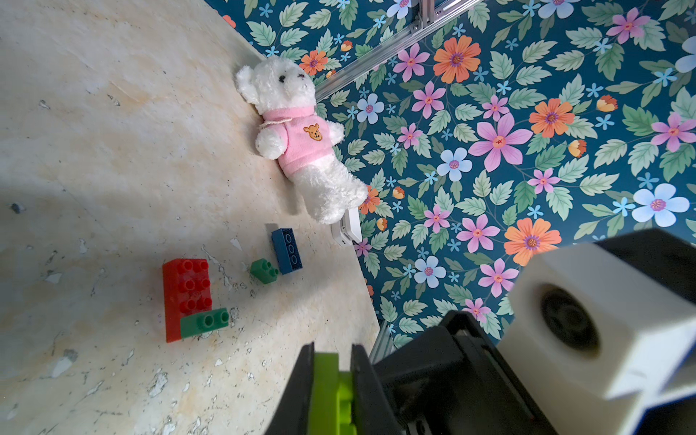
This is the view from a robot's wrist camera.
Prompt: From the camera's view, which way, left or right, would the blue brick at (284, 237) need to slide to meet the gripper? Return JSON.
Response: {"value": "right"}

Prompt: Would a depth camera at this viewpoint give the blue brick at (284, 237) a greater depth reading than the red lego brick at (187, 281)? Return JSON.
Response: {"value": "yes"}

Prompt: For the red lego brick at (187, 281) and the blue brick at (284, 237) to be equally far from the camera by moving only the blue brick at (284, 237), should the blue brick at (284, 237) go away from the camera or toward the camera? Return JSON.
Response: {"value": "toward the camera"}

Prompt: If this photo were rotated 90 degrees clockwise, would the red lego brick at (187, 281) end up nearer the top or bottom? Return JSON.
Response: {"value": "top"}

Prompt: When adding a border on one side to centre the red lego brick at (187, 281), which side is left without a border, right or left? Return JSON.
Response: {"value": "right"}

